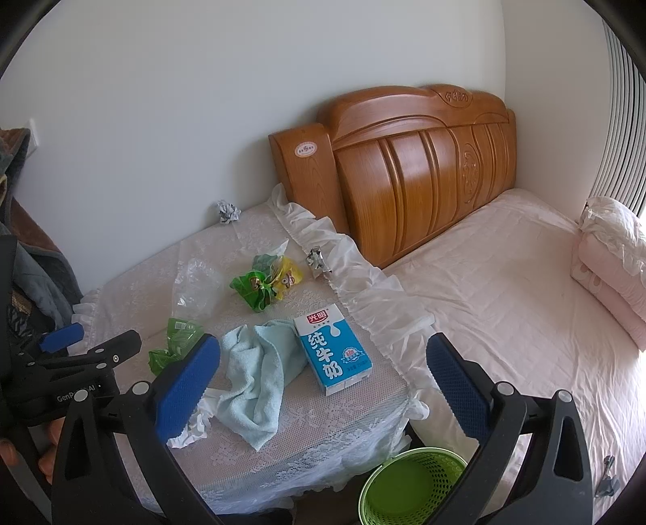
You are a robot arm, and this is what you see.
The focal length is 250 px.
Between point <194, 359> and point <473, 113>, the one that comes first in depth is point <194, 359>.
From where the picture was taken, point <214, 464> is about 222 millimetres away.
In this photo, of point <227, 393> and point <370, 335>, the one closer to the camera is point <227, 393>.
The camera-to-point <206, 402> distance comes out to 253 millimetres.
